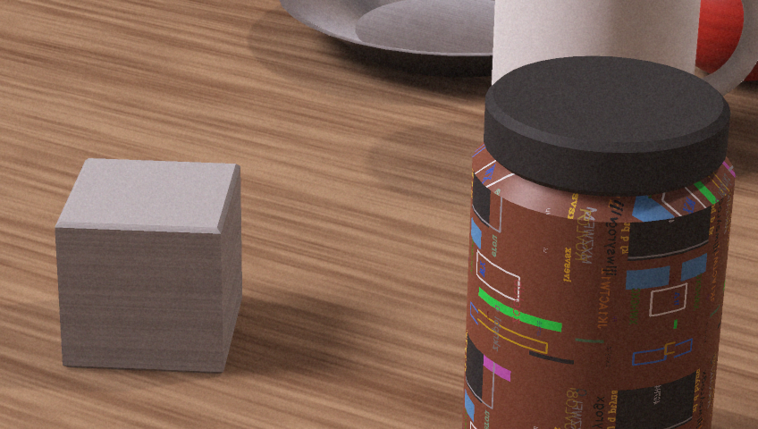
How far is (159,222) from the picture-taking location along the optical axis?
632mm

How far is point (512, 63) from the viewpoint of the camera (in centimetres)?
77.3

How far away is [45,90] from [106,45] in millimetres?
57

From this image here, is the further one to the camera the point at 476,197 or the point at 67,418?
the point at 67,418

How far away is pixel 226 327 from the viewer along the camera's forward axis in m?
0.652

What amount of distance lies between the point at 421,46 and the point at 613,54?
16.5 cm

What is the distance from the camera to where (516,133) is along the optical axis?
53.3 centimetres

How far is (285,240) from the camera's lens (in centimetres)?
73.7

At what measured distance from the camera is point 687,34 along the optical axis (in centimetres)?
76.7

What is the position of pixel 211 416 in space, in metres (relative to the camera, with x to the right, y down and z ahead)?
(-0.050, 0.061, 0.627)

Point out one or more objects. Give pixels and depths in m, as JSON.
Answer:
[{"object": "cube", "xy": [150, 265], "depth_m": 0.634}]

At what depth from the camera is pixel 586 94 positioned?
0.552 metres

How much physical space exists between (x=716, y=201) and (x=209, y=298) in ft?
0.567

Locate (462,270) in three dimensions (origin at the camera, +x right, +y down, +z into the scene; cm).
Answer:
(2.9, 1.9, 71.8)

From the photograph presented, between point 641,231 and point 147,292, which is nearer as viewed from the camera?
point 641,231

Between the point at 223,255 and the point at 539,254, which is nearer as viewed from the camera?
the point at 539,254

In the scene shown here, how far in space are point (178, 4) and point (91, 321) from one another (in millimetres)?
340

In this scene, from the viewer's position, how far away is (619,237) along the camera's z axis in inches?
20.82
